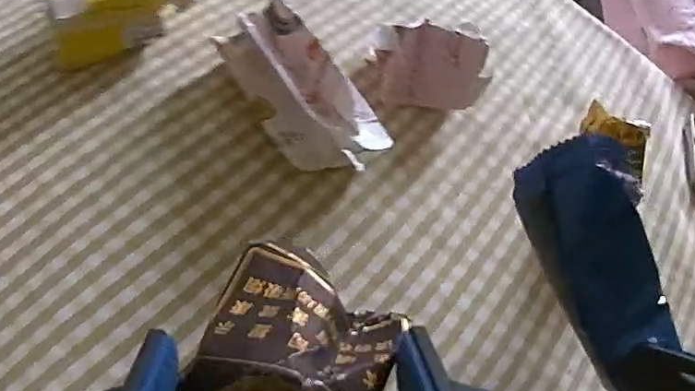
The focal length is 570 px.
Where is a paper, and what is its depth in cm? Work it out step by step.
Location: (320, 121)
Edges: (262, 124), (336, 65)
Size in pixels = sqrt((336 - 262)**2 + (124 - 65)**2) = 95 px
True size ~ 4.4 cm
Distance = focal length * true size / size in pixels = 570 * 4.4 / 95 = 26.4 cm
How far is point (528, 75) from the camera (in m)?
0.346
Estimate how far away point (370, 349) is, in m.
0.124
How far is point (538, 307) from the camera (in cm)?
25.0
